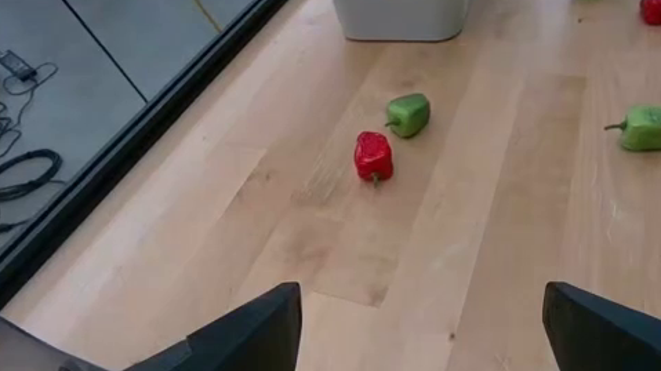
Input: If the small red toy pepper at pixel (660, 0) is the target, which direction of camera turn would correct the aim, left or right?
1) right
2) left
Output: 1) right
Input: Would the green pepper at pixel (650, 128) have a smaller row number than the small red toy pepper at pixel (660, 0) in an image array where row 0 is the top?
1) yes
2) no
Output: 2) no
